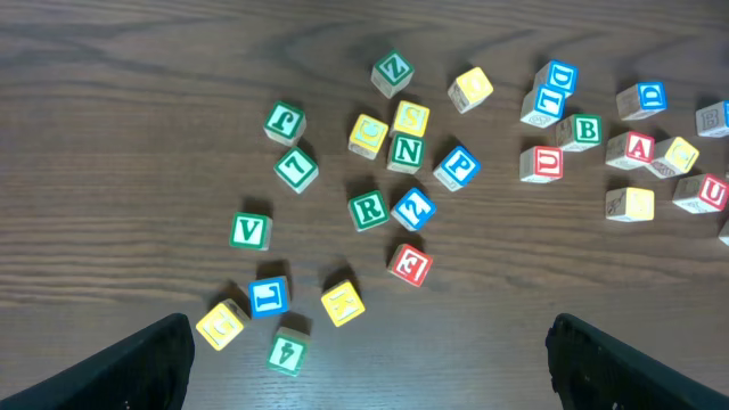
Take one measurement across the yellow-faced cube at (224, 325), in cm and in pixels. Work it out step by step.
Physical span ≈ 3.0 cm
Edges: (210, 311), (235, 336)
Span in pixels = √((235 − 210)² + (336 − 311)²) = 35 px
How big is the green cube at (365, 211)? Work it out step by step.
Physical span ≈ 3.2 cm
Edges: (352, 216), (384, 204)
Span in pixels = √((384 − 352)² + (216 − 204)²) = 34 px
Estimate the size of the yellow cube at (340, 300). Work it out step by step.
Physical span ≈ 3.2 cm
Edges: (333, 288), (351, 319)
Span in pixels = √((351 − 333)² + (319 − 288)²) = 36 px
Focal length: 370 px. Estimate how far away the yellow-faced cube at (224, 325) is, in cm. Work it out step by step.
Depth = focal length × physical span ÷ span in pixels = 370 × 3.0 ÷ 35 = 31.7 cm
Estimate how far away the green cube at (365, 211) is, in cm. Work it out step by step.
Depth = focal length × physical span ÷ span in pixels = 370 × 3.2 ÷ 34 = 34.8 cm
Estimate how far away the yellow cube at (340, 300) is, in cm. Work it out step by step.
Depth = focal length × physical span ÷ span in pixels = 370 × 3.2 ÷ 36 = 32.9 cm
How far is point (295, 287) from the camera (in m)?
0.36
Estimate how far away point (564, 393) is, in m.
0.09
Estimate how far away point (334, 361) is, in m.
0.35
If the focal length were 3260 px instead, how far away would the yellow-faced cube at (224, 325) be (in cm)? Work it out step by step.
Depth = focal length × physical span ÷ span in pixels = 3260 × 3.0 ÷ 35 = 279.4 cm
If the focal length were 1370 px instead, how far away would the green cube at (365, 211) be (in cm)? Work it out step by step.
Depth = focal length × physical span ÷ span in pixels = 1370 × 3.2 ÷ 34 = 128.9 cm
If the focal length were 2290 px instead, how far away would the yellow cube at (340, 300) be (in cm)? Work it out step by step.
Depth = focal length × physical span ÷ span in pixels = 2290 × 3.2 ÷ 36 = 203.6 cm
